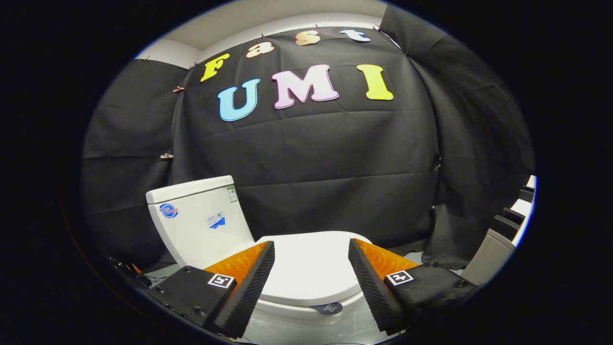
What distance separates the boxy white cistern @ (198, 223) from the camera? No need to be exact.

364 mm

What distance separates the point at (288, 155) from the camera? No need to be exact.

770 mm

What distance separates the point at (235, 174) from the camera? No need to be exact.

824 mm

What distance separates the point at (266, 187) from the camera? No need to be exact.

810 mm

